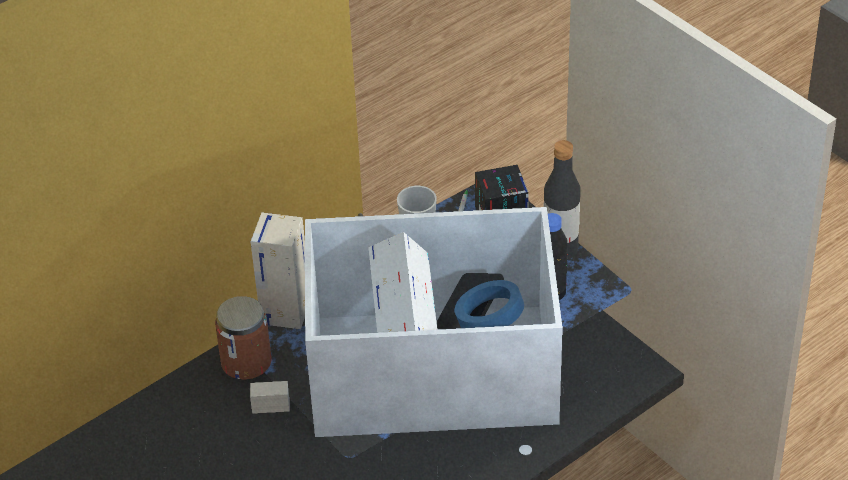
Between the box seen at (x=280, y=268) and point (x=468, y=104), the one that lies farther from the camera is point (x=468, y=104).
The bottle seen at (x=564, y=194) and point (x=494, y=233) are 17 cm apart.
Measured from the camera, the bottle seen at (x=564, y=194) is 320 cm away.
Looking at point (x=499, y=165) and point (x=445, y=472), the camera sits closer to point (x=445, y=472).
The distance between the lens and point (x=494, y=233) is 310 cm.
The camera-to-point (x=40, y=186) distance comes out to 317 cm.
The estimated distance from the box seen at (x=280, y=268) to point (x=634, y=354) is 58 cm.
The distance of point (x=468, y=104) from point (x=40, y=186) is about 163 cm.
